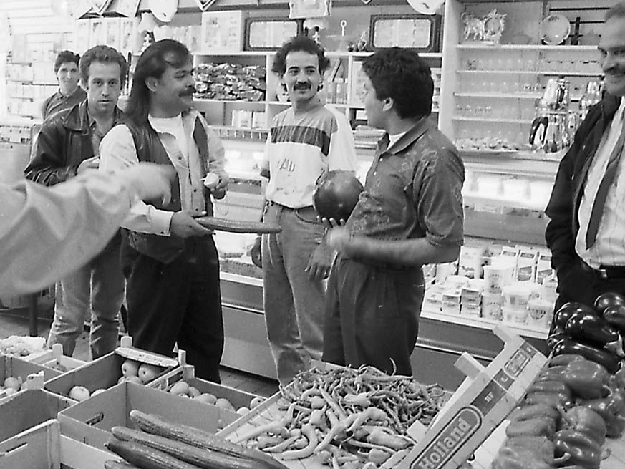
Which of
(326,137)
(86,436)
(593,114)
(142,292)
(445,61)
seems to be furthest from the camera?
(445,61)

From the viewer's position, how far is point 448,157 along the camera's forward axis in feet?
10.3

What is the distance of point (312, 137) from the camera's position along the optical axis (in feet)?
13.7

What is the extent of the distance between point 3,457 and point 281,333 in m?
2.42

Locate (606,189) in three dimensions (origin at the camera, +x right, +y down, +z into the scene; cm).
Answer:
(103, -16, 279)

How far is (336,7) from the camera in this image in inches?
281

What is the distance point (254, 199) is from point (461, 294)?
1990 millimetres

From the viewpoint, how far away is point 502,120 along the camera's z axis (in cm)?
670

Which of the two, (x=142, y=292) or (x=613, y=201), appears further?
(x=142, y=292)

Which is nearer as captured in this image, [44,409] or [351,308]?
[44,409]

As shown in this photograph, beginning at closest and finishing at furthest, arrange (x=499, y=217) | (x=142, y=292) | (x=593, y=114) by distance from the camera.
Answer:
(x=593, y=114) → (x=142, y=292) → (x=499, y=217)

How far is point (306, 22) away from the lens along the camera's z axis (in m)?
7.20

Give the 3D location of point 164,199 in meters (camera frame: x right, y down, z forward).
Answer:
(-0.66, -0.16, 3.22)

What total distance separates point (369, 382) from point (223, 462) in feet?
3.07

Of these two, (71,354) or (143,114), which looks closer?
(143,114)

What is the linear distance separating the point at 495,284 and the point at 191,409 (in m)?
2.85

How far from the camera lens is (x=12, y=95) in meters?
9.60

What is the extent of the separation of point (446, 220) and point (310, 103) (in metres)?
1.45

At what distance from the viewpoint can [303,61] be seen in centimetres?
407

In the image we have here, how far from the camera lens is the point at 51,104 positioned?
5653mm

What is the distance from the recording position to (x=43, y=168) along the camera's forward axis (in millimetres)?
4284

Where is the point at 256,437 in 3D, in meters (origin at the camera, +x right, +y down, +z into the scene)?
(-0.18, 0.62, 2.29)

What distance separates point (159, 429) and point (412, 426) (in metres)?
0.77
